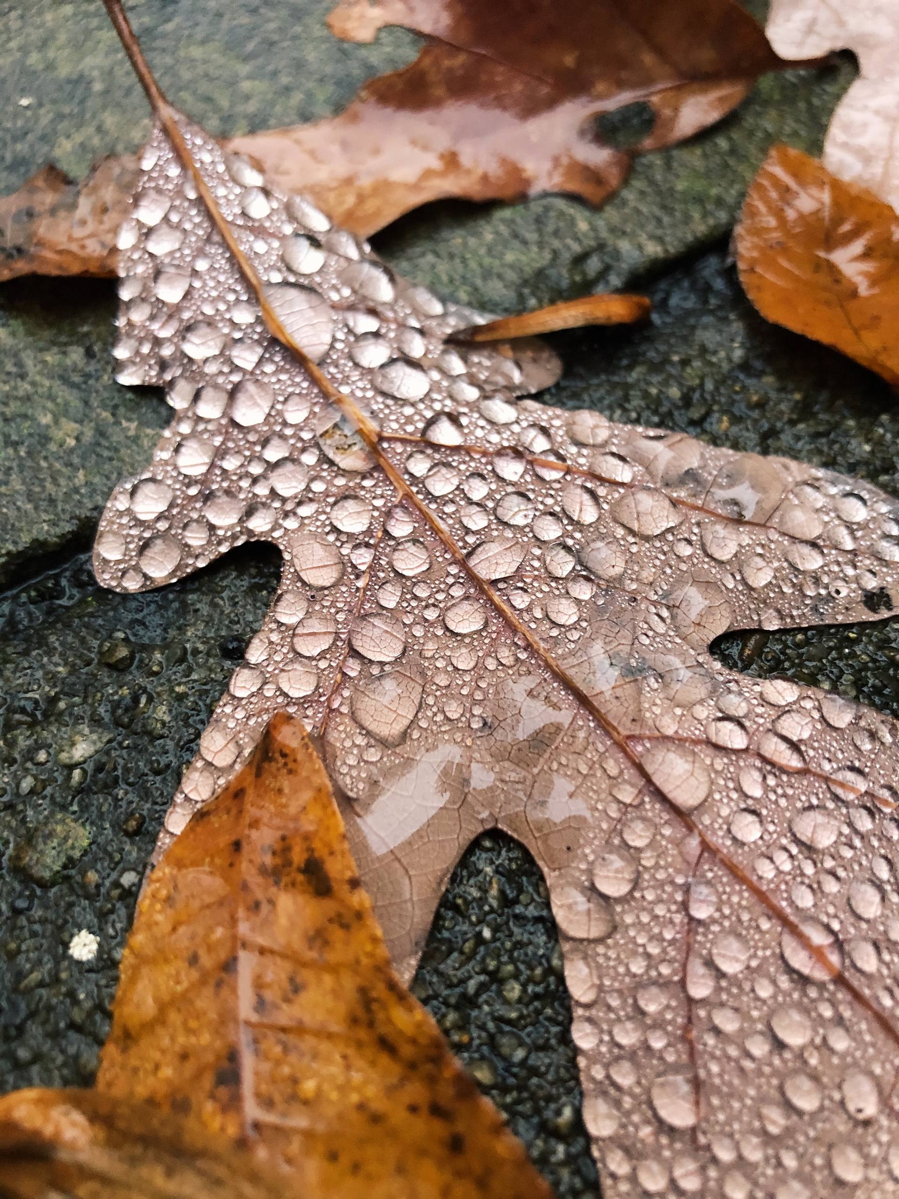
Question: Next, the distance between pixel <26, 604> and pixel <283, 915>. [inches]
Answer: approx. 2.2 inches

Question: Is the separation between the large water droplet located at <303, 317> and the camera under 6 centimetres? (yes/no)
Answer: no

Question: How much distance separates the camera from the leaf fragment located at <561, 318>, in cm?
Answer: approx. 14.3 centimetres

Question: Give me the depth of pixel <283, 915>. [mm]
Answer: approx. 108 millimetres

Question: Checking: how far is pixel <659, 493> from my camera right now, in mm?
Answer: approx. 128 millimetres

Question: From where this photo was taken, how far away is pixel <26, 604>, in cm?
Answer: approx. 13.8 centimetres

